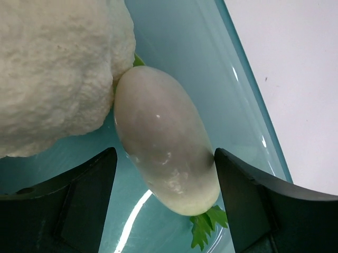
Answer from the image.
Input: Do you think the spot at x=196, y=10 or the spot at x=310, y=122 is closer to the camera?
A: the spot at x=196, y=10 B: the spot at x=310, y=122
Output: A: the spot at x=196, y=10
Input: Estimate the distance that separates the spot at x=44, y=145 and the spot at x=310, y=122.
A: 50.6 cm B: 11.7 cm C: 31.0 cm D: 19.0 cm
Output: C: 31.0 cm
Input: Looking at this photo, what's the depth of the spot at x=306, y=200?
A: 3.9 cm B: 5.7 cm C: 2.7 cm
Output: B: 5.7 cm
Input: Quick one: depth of the spot at x=44, y=145?
A: 14.9 cm B: 9.7 cm
Output: B: 9.7 cm
Input: Please report the distance between the lens and the spot at x=183, y=65.
A: 87.0 cm B: 8.6 cm C: 40.2 cm D: 18.6 cm
Output: D: 18.6 cm
